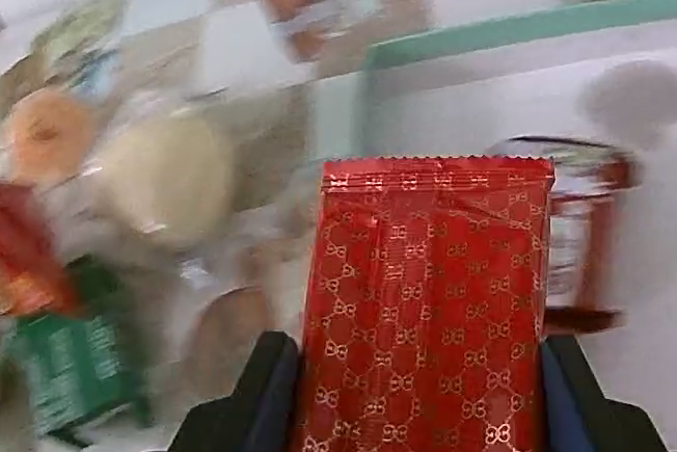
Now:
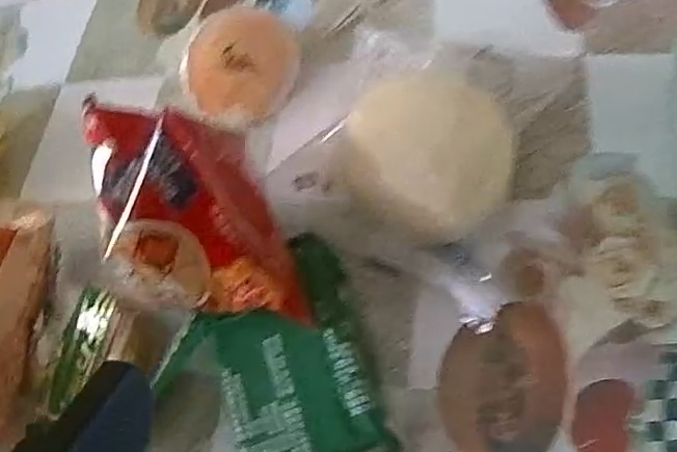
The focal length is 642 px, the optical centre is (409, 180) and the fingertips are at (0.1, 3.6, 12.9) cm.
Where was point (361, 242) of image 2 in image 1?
[120, 255]
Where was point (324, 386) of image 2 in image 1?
[87, 359]
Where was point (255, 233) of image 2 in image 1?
[33, 253]
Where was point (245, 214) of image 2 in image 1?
[25, 241]
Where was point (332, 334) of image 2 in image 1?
[96, 322]
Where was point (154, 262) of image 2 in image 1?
out of view
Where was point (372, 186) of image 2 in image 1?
[118, 210]
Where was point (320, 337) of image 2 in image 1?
[86, 325]
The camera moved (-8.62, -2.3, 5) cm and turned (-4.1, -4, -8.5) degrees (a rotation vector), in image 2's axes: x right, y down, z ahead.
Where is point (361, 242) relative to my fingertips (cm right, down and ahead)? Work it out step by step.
In image 1: (120, 255)
Lens distortion: too large to triangulate
Estimated depth ~ 19.4 cm
Right of the camera = (x - centre x) * depth / focal length = (361 - 409) * 19.4 / 642 = -1.5 cm
Down from the camera = (y - centre y) * depth / focal length = (242 - 180) * 19.4 / 642 = 1.9 cm
From the fingertips = (right, down, depth) - fingertips = (-1.5, 1.9, 19.4) - (0.1, 3.6, 12.9) = (-1.6, -1.7, 6.5) cm
Would the fingertips close on that exact spot? no
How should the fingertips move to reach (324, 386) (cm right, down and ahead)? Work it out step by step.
In image 1: (87, 359)
Lens distortion: too large to triangulate
Estimated depth ~ 16.8 cm
Right of the camera ~ -2.3 cm
Down from the camera ~ 5.6 cm
From the fingertips = (right, down, depth) - fingertips = (-2.3, 5.6, 16.8) - (0.1, 3.6, 12.9) = (-2.4, 2.0, 3.9) cm
Would the fingertips close on that exact spot? no
